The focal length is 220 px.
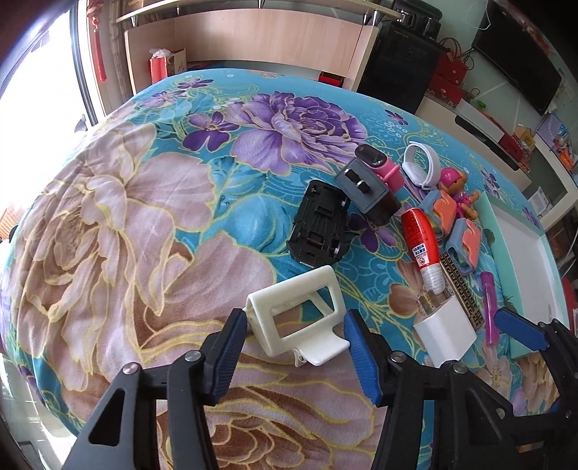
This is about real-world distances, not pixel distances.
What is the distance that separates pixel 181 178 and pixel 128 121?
16.5 centimetres

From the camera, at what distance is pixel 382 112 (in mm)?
308

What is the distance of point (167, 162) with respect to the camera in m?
0.18

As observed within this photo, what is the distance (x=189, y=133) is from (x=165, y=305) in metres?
0.19

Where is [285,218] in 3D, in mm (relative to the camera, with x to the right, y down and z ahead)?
(-6, -28, 170)

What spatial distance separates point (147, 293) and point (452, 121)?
160.8 centimetres

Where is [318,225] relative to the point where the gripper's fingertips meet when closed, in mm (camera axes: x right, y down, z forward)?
(17, -55, 17)

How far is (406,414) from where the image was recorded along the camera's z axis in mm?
48

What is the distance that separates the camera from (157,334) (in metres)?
0.12

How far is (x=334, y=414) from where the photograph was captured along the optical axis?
109 mm

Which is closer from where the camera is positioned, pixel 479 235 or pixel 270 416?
pixel 270 416

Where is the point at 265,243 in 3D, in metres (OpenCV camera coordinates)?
(-0.020, -0.008, 0.156)

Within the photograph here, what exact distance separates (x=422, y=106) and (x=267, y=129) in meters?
1.30

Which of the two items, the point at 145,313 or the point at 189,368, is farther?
the point at 145,313

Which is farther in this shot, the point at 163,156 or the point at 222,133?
the point at 222,133

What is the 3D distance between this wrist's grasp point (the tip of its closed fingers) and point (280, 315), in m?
0.01

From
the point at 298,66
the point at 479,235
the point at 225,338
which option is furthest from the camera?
the point at 298,66

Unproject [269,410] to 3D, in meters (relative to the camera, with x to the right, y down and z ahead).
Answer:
(-0.014, 0.091, 0.107)

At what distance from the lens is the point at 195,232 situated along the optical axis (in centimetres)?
15.0

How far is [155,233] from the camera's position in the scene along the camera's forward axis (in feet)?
0.47

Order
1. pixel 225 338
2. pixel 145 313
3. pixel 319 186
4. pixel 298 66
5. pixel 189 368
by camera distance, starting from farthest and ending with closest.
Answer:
1. pixel 298 66
2. pixel 319 186
3. pixel 145 313
4. pixel 225 338
5. pixel 189 368

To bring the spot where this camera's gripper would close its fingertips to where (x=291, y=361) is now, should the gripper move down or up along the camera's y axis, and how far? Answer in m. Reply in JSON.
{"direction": "down", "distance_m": 0.029}

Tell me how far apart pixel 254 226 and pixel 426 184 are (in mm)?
204

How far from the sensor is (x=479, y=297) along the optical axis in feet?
0.56

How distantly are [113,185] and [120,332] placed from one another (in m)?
0.14

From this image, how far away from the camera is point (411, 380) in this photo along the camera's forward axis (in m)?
0.06

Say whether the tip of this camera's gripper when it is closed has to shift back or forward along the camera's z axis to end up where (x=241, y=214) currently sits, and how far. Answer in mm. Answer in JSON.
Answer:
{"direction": "forward", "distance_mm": 34}
